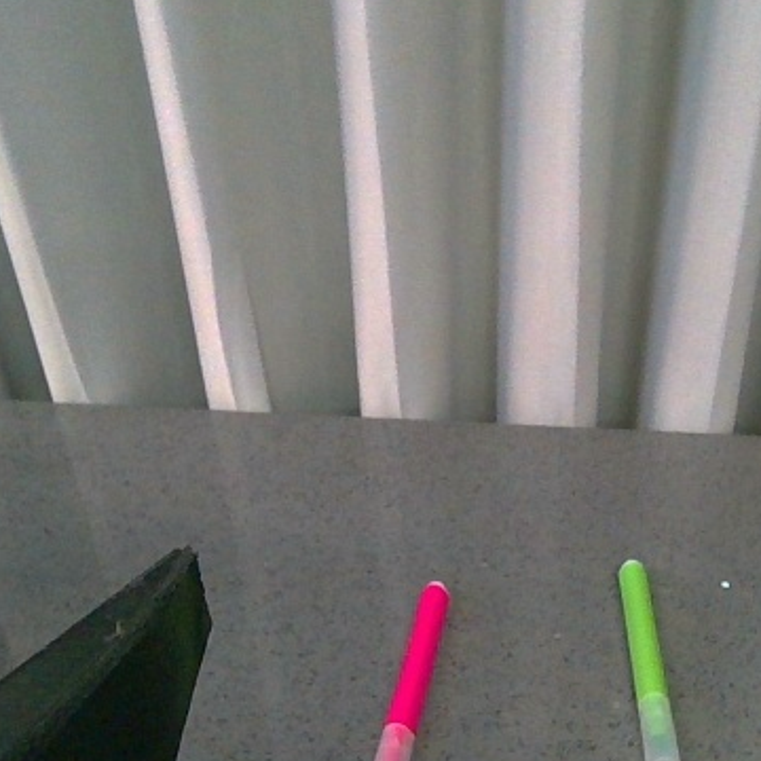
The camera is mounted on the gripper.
Tell me how far into the scene the pink pen at column 421, row 647 sits, measured from the camera. Answer in a sentence.

From the viewpoint of this photo, the pink pen at column 421, row 647 is 43.1 cm away.

Please say whether the green marker at column 643, row 641 lies to the right of the robot's hand. Return a boolean.

true

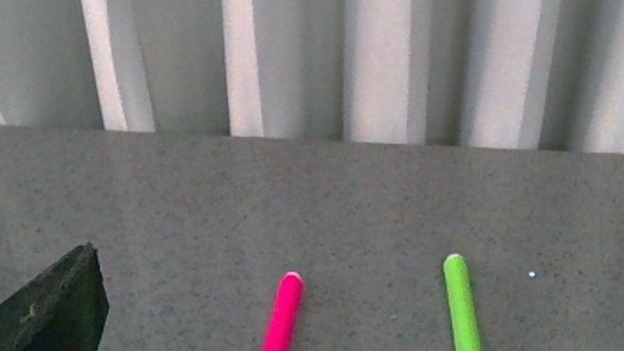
Tell me how far into the scene the pink pen at column 279, row 332 sits, measured from the camera. Answer in a sentence.

From the viewpoint of this photo, the pink pen at column 279, row 332 is 42.9 cm away.

Please say whether the pink pen at column 279, row 332 lies to the right of the robot's hand. Return a boolean.

false

